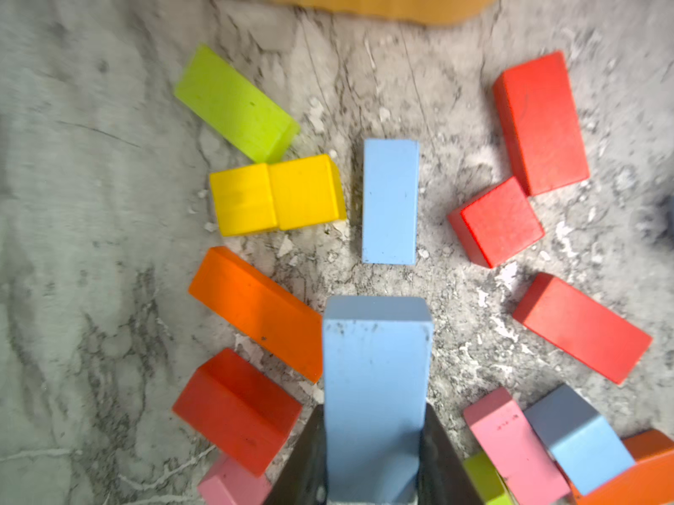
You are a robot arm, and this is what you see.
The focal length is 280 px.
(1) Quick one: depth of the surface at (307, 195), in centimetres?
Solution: Approx. 13.4 cm.
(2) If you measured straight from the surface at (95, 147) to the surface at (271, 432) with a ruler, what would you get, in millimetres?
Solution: Approx. 181 mm.
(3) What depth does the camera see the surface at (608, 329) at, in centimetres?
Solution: Approx. 12.8 cm.
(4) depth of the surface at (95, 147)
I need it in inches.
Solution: Approx. 7.1 in.
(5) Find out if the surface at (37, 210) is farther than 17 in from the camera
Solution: No.
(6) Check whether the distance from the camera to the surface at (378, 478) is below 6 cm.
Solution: No.
